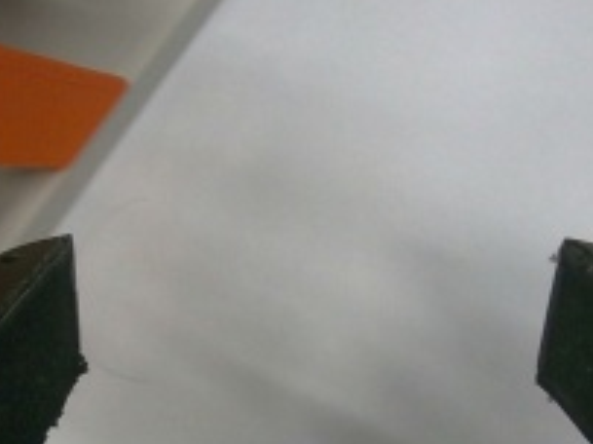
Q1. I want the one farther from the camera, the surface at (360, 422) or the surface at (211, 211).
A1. surface at (211, 211)

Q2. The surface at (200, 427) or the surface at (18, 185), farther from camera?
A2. surface at (18, 185)

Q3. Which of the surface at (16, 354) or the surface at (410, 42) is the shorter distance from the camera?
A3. surface at (16, 354)

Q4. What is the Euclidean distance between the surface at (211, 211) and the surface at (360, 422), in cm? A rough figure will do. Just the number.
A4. 8

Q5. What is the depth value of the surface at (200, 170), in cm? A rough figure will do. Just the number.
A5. 20

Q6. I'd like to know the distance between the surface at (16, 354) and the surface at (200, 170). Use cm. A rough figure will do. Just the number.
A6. 13

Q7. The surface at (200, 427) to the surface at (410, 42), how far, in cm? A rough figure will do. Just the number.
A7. 15

